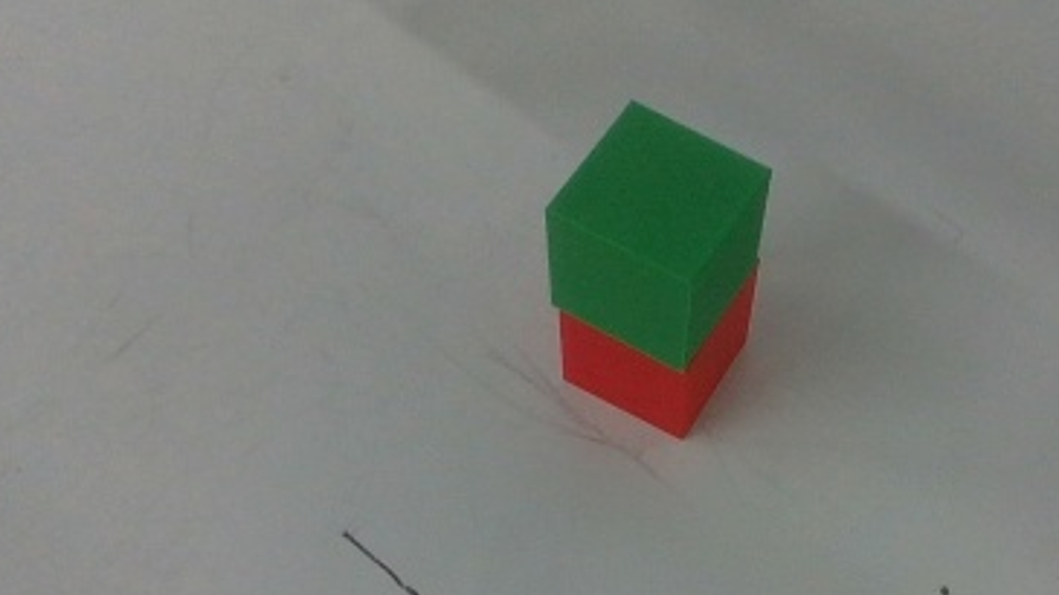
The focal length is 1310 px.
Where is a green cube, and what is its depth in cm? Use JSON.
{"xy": [657, 210], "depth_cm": 39.0}
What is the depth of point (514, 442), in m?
0.459
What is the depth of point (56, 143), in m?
0.503
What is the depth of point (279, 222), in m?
0.495
